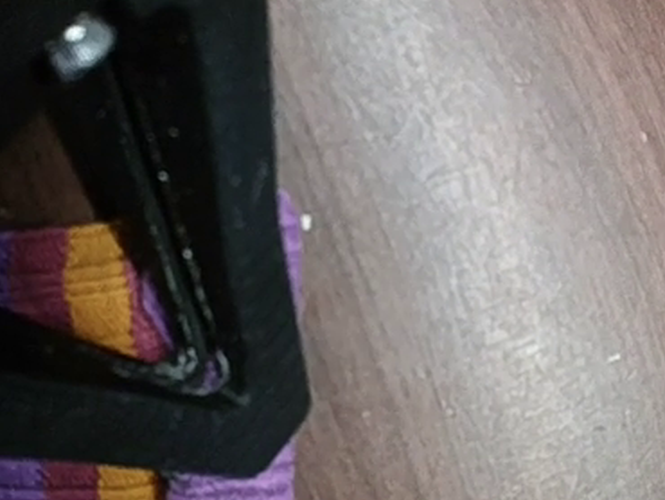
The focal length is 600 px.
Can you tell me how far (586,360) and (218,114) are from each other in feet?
0.277

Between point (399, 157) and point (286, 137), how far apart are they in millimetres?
19

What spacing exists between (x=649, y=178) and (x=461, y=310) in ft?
0.155

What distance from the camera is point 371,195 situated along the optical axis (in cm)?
10.1

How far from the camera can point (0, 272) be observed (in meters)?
0.087

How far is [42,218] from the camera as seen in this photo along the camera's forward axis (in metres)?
0.093

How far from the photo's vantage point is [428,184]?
0.102 m

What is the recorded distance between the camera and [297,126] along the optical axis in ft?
0.325

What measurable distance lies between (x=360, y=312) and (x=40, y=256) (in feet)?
0.173

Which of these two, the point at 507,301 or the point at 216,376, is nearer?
the point at 216,376

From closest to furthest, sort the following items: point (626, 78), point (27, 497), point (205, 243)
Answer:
point (205, 243) → point (27, 497) → point (626, 78)

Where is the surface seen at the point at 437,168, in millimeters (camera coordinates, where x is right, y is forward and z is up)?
(18, 102, 14)

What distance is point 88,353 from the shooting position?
72 mm

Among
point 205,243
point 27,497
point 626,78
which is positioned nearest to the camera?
point 205,243

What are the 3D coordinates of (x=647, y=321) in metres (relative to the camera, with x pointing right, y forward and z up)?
(0.062, 0.108, -0.013)

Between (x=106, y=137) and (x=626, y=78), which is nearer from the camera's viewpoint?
(x=106, y=137)

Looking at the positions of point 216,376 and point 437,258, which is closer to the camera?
point 216,376

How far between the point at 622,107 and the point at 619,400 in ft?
0.183

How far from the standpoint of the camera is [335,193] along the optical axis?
100 millimetres

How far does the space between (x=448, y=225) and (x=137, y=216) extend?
0.170ft

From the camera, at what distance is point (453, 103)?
102 mm

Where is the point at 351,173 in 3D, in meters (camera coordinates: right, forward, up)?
(0.003, 0.100, 0.013)

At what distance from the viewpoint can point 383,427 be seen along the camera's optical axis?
0.331 feet
